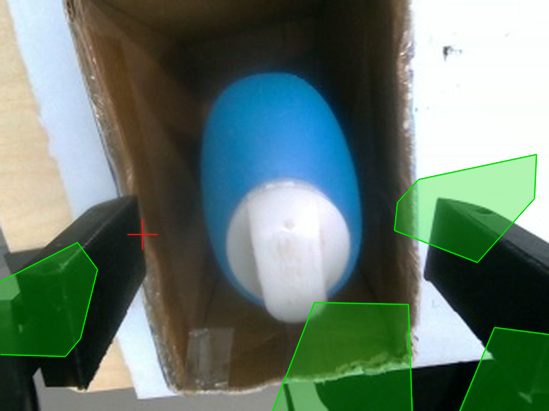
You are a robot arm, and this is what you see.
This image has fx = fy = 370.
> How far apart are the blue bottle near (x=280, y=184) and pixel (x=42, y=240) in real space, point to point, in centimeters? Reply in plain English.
It's about 31.7 cm.
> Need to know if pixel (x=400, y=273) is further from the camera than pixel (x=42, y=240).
nope
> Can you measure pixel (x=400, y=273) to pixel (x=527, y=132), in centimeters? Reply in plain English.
The distance is about 21.5 cm.
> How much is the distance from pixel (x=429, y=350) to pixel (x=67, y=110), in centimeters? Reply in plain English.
Best guess: 36.0 cm.
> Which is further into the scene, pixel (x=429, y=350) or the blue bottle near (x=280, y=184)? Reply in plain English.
Pixel (x=429, y=350) is further.
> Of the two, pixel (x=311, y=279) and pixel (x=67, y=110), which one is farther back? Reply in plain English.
Pixel (x=67, y=110) is deeper.
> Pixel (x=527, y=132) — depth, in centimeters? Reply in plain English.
Approximately 28.1 cm.
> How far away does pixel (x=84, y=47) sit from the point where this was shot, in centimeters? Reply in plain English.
Approximately 11.2 cm.
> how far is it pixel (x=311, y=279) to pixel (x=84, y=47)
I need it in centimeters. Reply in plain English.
Around 9.9 cm.
